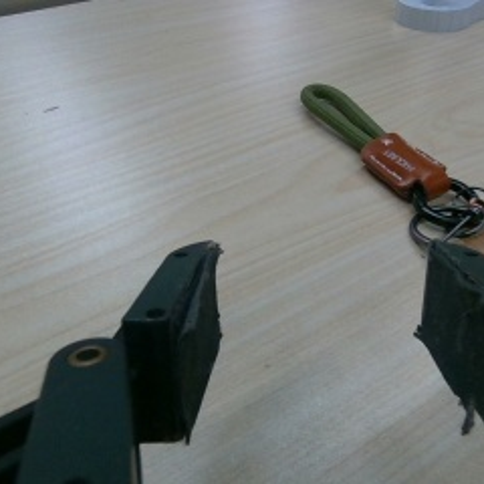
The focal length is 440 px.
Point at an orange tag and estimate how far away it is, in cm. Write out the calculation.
Location: (398, 164)
Edge pixels: (368, 144), (443, 195)
Size in pixels = √((443 - 368)² + (195 - 144)²) = 91 px
Real size ≈ 4.1 cm
Depth = focal length × real size / size in pixels = 440 × 4.1 / 91 = 19.8 cm
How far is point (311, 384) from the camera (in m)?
0.129
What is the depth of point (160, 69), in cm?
28.6
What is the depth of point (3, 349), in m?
0.138
